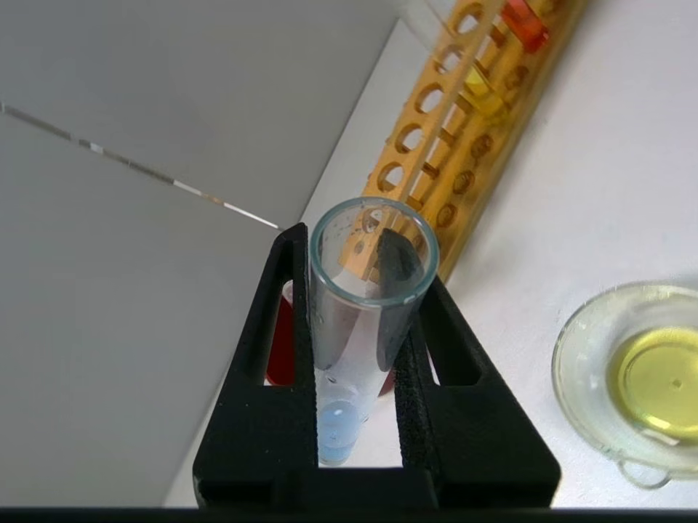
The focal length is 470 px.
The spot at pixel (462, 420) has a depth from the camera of 8 cm.
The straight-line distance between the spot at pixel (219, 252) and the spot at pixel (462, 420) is 45 cm.
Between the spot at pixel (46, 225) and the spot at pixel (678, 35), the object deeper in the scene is the spot at pixel (46, 225).
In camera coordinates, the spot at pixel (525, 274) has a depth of 33 cm.
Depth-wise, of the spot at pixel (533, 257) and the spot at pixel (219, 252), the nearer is the spot at pixel (533, 257).
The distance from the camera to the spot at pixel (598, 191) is 32 cm.
